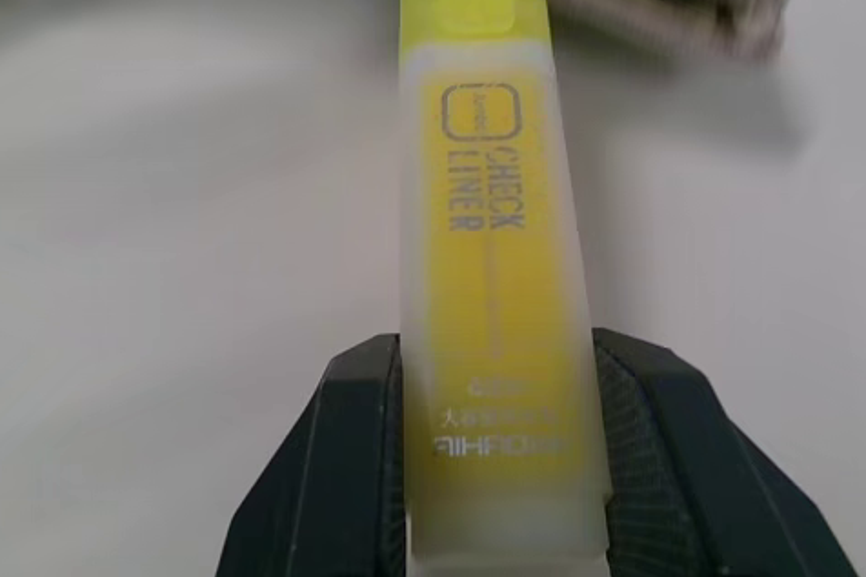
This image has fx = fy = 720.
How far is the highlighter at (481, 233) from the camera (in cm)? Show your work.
Real span ≈ 2.3 cm
Opposite edges: (401, 239), (575, 228)
Apparent span = sqrt((575 - 401)^2 + (239 - 228)^2) = 174 px
Distance from the camera = focal length * real span / apparent span = 720 * 2.3 / 174 = 9.5 cm
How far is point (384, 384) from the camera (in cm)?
7.6
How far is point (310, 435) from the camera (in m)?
0.070
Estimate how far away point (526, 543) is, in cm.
7.8
